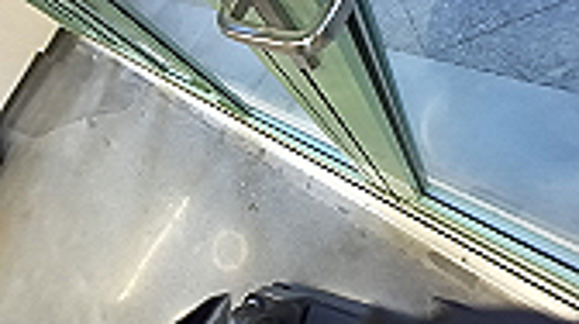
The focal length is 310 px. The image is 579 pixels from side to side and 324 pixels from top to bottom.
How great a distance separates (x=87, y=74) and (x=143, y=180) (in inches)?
63.10

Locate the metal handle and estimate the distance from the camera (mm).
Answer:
[280, 39], 233 mm

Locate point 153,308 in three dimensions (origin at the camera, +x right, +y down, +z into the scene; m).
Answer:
(-0.675, 0.737, 1.557)

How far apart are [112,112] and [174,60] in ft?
4.98

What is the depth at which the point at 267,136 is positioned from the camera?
5.119ft

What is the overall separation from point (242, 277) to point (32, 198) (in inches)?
87.85

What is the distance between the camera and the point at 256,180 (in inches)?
59.99

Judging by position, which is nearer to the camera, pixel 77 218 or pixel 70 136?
pixel 77 218

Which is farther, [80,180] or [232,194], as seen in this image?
[80,180]

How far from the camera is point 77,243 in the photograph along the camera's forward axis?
2.05 m

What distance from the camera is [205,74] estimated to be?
126.6 centimetres

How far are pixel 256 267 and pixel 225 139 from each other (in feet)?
2.35

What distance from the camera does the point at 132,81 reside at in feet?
7.95

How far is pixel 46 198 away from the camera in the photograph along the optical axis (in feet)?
7.98

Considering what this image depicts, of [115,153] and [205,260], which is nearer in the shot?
[205,260]

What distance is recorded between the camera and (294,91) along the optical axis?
2.023 ft

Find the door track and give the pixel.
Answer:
(318, 167)

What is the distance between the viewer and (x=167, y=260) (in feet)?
5.34

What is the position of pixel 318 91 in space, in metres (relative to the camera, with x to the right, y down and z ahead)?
(0.052, -0.121, 0.533)
